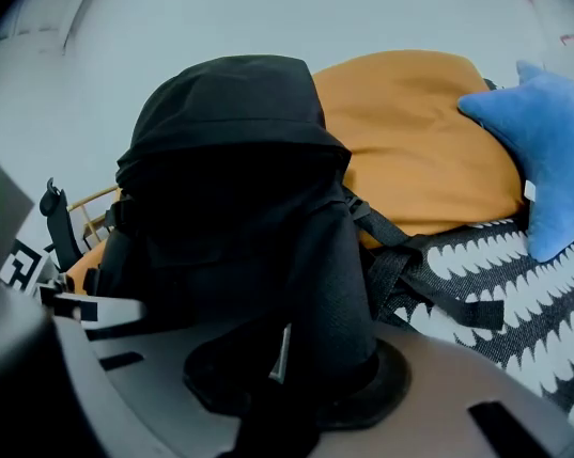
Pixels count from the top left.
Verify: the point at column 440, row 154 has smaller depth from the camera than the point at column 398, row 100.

yes

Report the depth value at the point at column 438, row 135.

~0.154 m

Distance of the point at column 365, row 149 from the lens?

~0.195 m

